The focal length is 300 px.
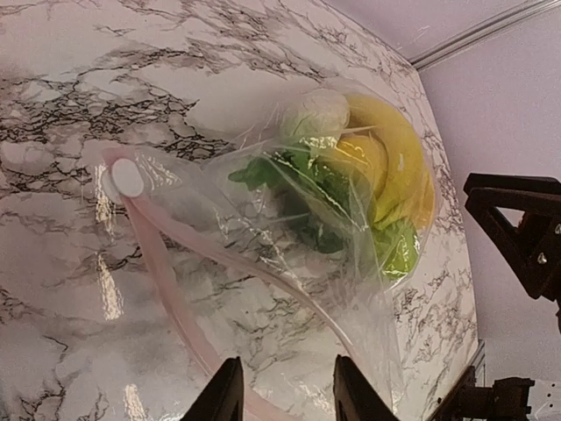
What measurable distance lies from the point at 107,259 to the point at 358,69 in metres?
0.432

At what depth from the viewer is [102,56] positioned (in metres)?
0.175

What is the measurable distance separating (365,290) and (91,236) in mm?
260

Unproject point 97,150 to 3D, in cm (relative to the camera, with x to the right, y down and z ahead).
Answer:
(-12.4, -4.4, 16.6)

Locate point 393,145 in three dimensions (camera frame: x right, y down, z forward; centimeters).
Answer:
(9.9, -6.6, 25.5)

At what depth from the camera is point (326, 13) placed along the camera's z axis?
0.412 meters

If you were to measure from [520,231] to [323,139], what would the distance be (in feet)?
0.529

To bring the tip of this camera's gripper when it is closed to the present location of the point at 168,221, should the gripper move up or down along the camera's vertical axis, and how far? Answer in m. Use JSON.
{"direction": "up", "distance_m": 0.050}

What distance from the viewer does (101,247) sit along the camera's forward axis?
0.514 ft

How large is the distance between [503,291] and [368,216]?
555 millimetres

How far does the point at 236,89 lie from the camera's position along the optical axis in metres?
0.253

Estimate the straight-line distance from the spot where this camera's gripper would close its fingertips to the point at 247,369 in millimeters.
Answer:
126

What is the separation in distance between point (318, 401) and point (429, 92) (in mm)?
750

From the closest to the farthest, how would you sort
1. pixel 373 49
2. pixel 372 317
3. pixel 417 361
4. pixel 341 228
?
pixel 341 228 → pixel 372 317 → pixel 417 361 → pixel 373 49

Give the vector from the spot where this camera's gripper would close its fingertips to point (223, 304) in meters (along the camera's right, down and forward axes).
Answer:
(-0.045, 0.009, 0.108)

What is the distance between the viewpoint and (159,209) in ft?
0.613

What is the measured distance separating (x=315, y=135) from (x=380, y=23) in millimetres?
502

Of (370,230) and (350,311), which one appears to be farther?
(350,311)

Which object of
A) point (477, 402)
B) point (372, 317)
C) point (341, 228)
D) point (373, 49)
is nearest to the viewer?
point (341, 228)

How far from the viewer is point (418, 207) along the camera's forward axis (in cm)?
26.8

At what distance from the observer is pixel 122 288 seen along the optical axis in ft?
0.524

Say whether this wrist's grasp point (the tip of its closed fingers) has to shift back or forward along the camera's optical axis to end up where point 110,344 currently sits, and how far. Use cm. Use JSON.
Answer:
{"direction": "forward", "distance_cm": 5.3}

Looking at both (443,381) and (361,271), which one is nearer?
(361,271)

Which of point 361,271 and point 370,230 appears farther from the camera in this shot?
point 361,271

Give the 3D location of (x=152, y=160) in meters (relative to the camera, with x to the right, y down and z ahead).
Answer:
(-0.093, -0.039, 0.190)

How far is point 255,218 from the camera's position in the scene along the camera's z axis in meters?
0.236

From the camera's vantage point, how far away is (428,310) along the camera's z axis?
0.394 meters
